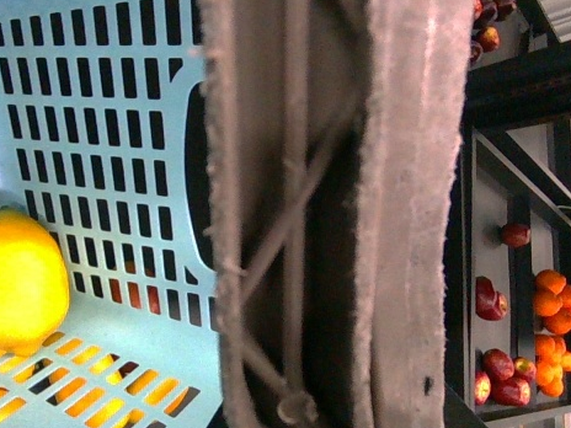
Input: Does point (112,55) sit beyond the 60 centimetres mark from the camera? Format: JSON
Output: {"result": false}
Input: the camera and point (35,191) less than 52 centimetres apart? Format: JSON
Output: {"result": true}
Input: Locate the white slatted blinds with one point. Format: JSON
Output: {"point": null}
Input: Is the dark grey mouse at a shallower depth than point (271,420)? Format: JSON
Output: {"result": null}
